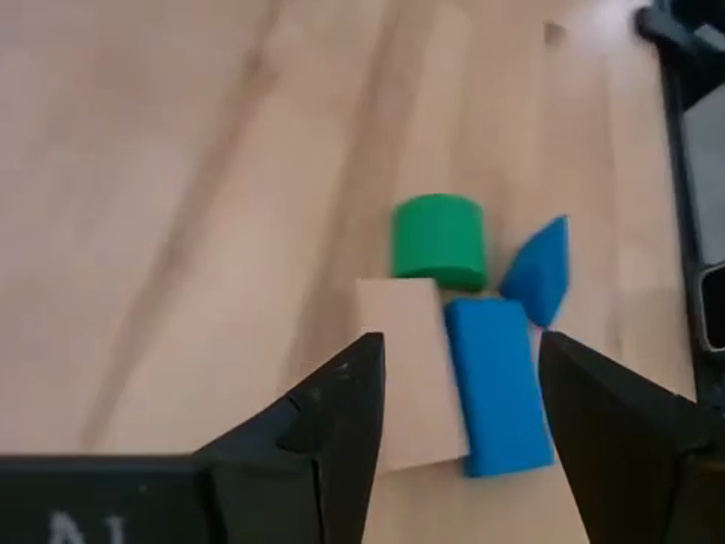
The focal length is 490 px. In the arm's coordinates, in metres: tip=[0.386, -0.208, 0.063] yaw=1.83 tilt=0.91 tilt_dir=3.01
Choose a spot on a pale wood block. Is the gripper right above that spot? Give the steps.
Pale wood block: at (410, 370)
Going straight down, the gripper lands at: (359, 412)
Offset right in the picture ≈ 0.011 m
Offset up in the picture ≈ 0.011 m
Picture right, in the arm's axes = (cos(yaw), sin(yaw)) = (cos(1.83), sin(1.83)) = (-0.256, 0.967)
Picture up, in the arm's axes = (-sin(yaw), cos(yaw)) = (-0.967, -0.256)
Move = offset right × picture right + offset up × picture up = 0.011 × (-0.256, 0.967) + 0.011 × (-0.967, -0.256) = (-0.013, 0.008) m
Goal = tip + move = (0.386, -0.208) + (-0.013, 0.008) = (0.373, -0.200) m
Distance to move = √((-0.013)² + 0.008²) = 0.015 m
Lined up (within 0.02 m)? 0.015 < 0.02, so yes
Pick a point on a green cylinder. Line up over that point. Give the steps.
Green cylinder: at (440, 239)
Going straight down, the gripper lands at: (359, 412)
Offset right in the picture ≈ 0.020 m
Offset up in the picture ≈ 0.060 m
Picture right, in the arm's axes = (cos(yaw), sin(yaw)) = (cos(1.83), sin(1.83)) = (-0.256, 0.967)
Picture up, in the arm's axes = (-sin(yaw), cos(yaw)) = (-0.967, -0.256)
Move = offset right × picture right + offset up × picture up = 0.020 × (-0.256, 0.967) + 0.060 × (-0.967, -0.256) = (-0.063, 0.004) m
Goal = tip + move = (0.386, -0.208) + (-0.063, 0.004) = (0.323, -0.204) m
Distance to move = √((-0.063)² + 0.004²) = 0.063 m
Lined up already (within 0.02 m)? 0.063 ≥ 0.02, so no
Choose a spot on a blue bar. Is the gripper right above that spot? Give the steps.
Blue bar: at (497, 386)
Going straight down, the gripper lands at: (359, 412)
Offset right in the picture ≈ 0.043 m
Offset up in the picture ≈ 0.009 m
Picture right, in the arm's axes = (cos(yaw), sin(yaw)) = (cos(1.83), sin(1.83)) = (-0.256, 0.967)
Picture up, in the arm's axes = (-sin(yaw), cos(yaw)) = (-0.967, -0.256)
Move = offset right × picture right + offset up × picture up = 0.043 × (-0.256, 0.967) + 0.009 × (-0.967, -0.256) = (-0.020, 0.039) m
Goal = tip + move = (0.386, -0.208) + (-0.020, 0.039) = (0.366, -0.169) m
Distance to move = √((-0.020)² + 0.039²) = 0.044 m
Lined up (within 0.02 m)? 0.044 ≥ 0.02, so no
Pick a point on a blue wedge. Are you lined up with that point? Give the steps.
Blue wedge: at (541, 269)
Going straight down, the gripper lands at: (359, 412)
Offset right in the picture ≈ 0.063 m
Offset up in the picture ≈ 0.056 m
Picture right, in the arm's axes = (cos(yaw), sin(yaw)) = (cos(1.83), sin(1.83)) = (-0.256, 0.967)
Picture up, in the arm's axes = (-sin(yaw), cos(yaw)) = (-0.967, -0.256)
Move = offset right × picture right + offset up × picture up = 0.063 × (-0.256, 0.967) + 0.056 × (-0.967, -0.256) = (-0.070, 0.047) m
Goal = tip + move = (0.386, -0.208) + (-0.070, 0.047) = (0.316, -0.161) m
Distance to move = √((-0.070)² + 0.047²) = 0.084 m
Lined up (within 0.02 m)? 0.084 ≥ 0.02, so no
